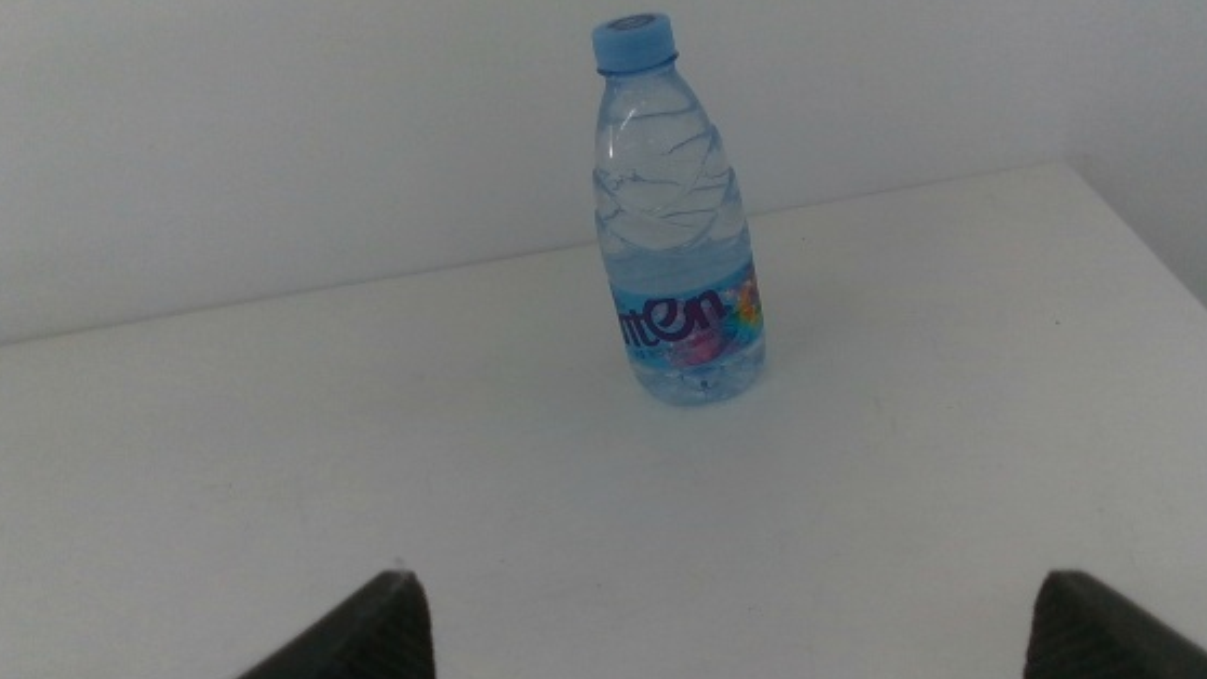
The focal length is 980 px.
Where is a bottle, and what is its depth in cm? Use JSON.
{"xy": [669, 210], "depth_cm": 40.7}
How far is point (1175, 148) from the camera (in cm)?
63.3
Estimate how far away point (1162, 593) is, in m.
0.318
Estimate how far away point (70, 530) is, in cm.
46.1
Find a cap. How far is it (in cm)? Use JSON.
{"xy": [630, 40], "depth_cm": 37.8}
